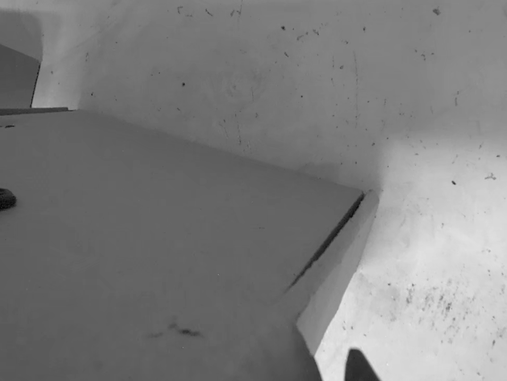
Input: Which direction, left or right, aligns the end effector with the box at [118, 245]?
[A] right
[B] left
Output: B
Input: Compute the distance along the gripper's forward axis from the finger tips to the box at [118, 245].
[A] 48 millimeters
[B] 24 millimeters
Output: A
